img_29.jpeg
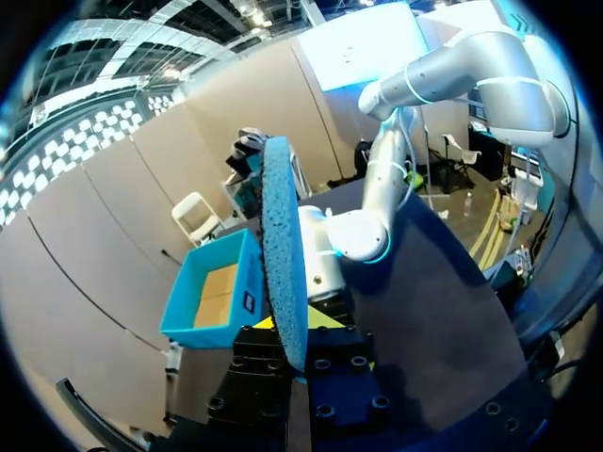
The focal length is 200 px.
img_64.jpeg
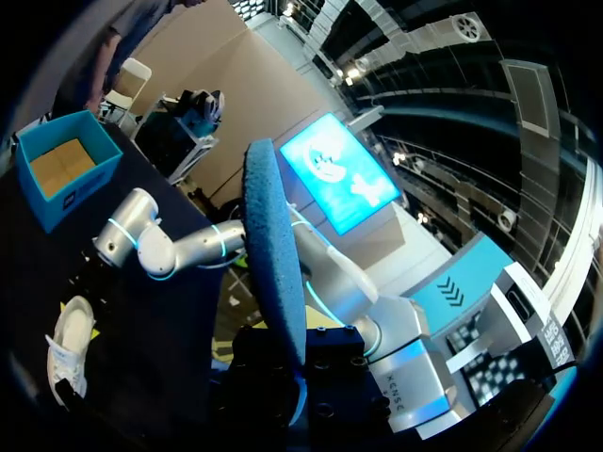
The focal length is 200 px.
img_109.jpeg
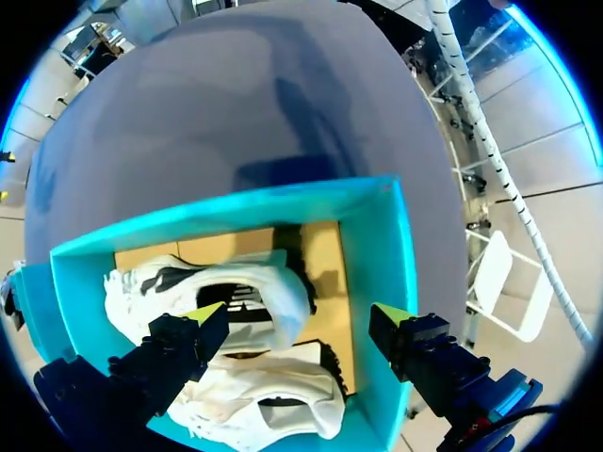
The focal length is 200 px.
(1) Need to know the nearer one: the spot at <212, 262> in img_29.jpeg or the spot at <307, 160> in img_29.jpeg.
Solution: spot at <212, 262> in img_29.jpeg
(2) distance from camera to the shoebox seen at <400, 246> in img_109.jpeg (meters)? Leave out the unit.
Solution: 0.1
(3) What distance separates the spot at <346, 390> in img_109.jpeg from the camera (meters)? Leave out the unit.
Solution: 0.2
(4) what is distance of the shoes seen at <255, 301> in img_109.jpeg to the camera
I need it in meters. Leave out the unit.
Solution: 0.2
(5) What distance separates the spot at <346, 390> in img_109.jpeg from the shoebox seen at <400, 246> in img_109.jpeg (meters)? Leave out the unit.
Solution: 0.3
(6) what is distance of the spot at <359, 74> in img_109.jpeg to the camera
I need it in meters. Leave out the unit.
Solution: 0.3
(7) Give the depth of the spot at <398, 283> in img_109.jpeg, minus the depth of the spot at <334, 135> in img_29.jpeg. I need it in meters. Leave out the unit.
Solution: -1.8
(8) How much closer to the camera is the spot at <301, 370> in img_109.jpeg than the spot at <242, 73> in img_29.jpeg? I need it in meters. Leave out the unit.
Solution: 1.4
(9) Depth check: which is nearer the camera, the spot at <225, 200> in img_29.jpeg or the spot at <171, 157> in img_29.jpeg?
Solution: spot at <171, 157> in img_29.jpeg
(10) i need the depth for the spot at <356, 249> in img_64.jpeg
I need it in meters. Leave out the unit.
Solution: 2.6
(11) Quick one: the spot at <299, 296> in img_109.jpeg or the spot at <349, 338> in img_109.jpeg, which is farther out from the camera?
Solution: spot at <349, 338> in img_109.jpeg
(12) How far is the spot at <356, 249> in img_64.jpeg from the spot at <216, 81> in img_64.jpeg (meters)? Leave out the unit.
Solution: 2.8
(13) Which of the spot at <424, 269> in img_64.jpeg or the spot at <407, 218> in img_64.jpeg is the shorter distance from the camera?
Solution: spot at <424, 269> in img_64.jpeg
